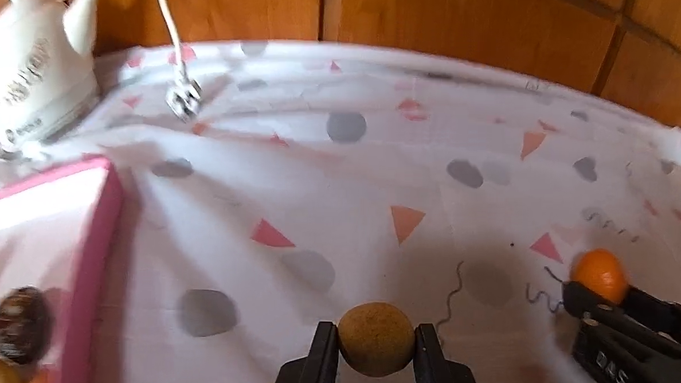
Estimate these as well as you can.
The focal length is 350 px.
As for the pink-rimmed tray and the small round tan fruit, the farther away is the pink-rimmed tray.
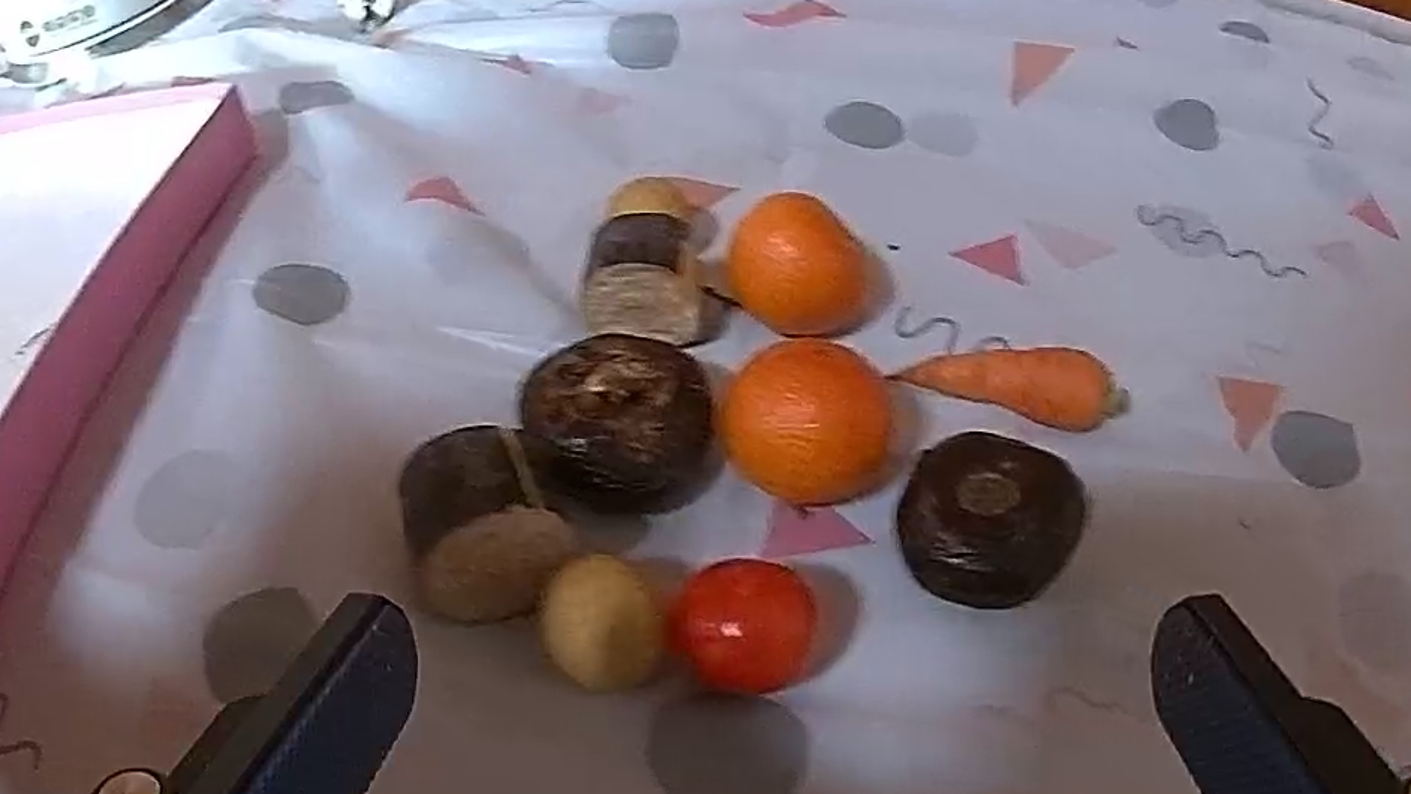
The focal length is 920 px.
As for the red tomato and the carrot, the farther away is the carrot.
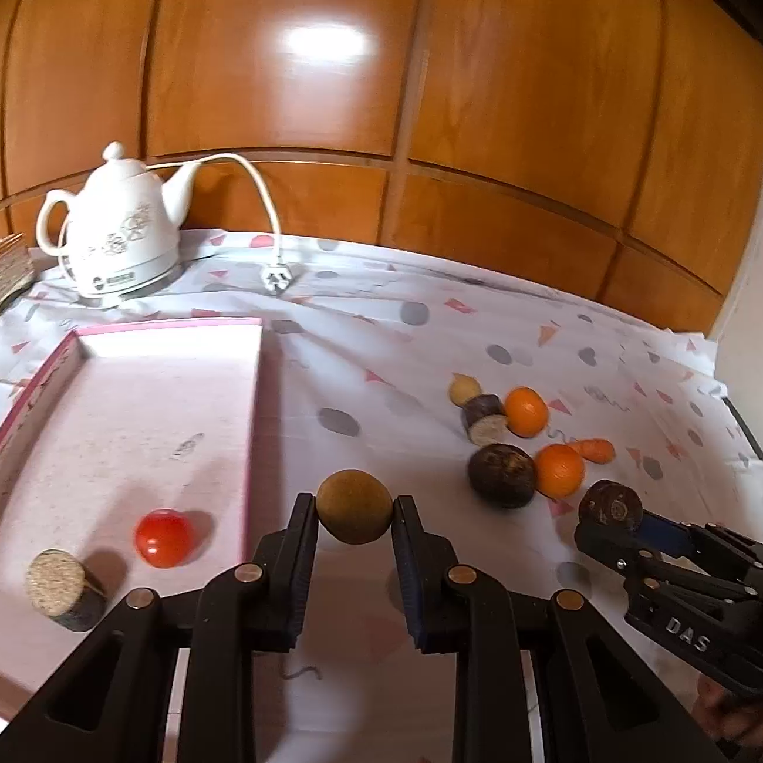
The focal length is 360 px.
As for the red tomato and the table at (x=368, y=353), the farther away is the table.
